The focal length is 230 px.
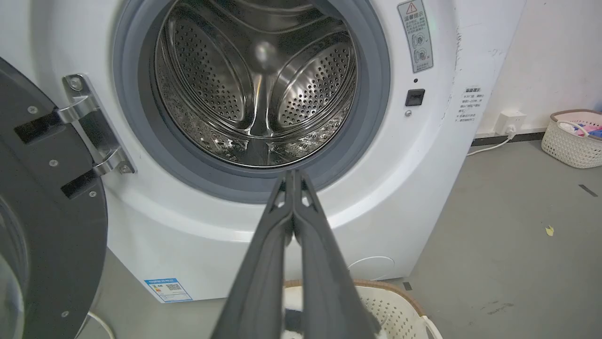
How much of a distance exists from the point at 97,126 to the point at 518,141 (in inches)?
58.48

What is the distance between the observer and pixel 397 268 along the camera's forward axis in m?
0.522

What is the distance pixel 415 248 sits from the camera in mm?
479

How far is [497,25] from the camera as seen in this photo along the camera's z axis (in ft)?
0.776

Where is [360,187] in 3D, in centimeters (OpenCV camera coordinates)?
(10.7, 4.1, 38.6)

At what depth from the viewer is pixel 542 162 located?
0.902m

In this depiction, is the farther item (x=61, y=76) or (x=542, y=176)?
(x=542, y=176)

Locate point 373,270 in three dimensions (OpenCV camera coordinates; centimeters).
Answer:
(17.2, 24.0, 51.3)

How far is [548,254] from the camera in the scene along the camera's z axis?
1.961 ft

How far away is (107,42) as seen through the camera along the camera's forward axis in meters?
0.238

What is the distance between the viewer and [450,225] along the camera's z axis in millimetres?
699

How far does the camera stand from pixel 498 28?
0.238 meters

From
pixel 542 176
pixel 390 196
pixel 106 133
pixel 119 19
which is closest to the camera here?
pixel 119 19

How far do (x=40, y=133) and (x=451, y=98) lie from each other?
1.538 feet

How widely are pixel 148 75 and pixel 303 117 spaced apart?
0.461 m

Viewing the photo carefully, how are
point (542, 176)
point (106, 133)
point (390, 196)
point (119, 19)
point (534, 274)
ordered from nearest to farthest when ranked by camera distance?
1. point (119, 19)
2. point (106, 133)
3. point (390, 196)
4. point (534, 274)
5. point (542, 176)

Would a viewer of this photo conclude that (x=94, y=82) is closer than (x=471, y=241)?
Yes

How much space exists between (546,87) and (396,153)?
107.1 centimetres

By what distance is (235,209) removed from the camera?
39.6 centimetres

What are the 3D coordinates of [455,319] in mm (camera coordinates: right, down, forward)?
(358, 352, 496)

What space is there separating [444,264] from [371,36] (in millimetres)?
627

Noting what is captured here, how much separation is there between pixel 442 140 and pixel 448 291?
0.447 metres

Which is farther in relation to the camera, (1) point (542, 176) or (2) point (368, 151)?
(1) point (542, 176)
